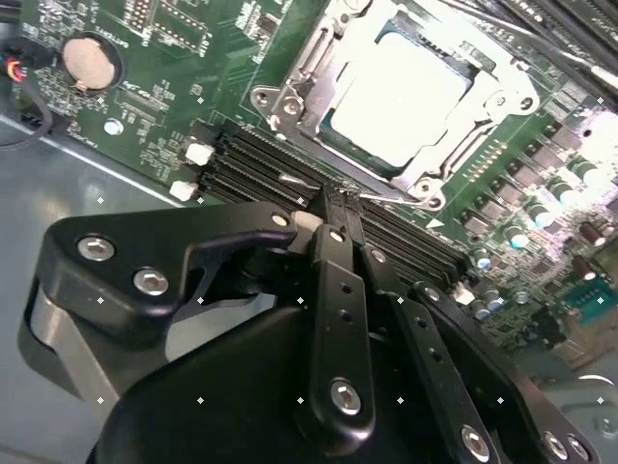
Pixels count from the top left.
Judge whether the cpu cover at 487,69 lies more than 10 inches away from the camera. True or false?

False

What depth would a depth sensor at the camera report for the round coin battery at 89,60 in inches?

I'd say 5.9 inches.

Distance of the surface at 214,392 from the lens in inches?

Somewhere near 2.4 inches.

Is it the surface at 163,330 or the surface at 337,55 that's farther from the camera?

That's the surface at 337,55.

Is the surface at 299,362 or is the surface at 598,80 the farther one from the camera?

The surface at 598,80 is further.

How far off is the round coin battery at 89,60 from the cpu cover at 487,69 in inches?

About 6.1 inches, straight-line.

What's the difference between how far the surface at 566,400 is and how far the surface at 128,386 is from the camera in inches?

by 4.7 inches

